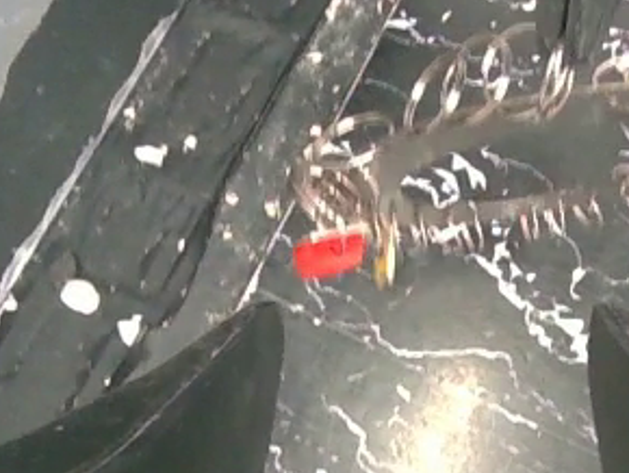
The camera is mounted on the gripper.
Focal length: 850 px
Q: How far from pixel (345, 105) is pixel (107, 27) (cm)? Just the number.
A: 12.7
Q: What is the distance between the camera and pixel (107, 27) (cm)? Just the number.
A: 44.9
Q: Please report the distance between the lens and pixel (623, 155). Give it in cm. Just the number.
A: 44.2
Q: Say the depth of pixel (72, 352). Give it in cm. Just the number.
A: 42.3
Q: Range to pixel (330, 33) (cm)? Just the number.
A: 45.6
Q: Compute the norm of the vector from pixel (72, 352) to pixel (330, 33). Give it in cm. Just the number.
A: 20.6
Q: Tell me if pixel (345, 105) is beyond 80 cm from the camera.
A: No
Q: How far does the camera sit from pixel (601, 244) (cm)? Just the number.
A: 43.3
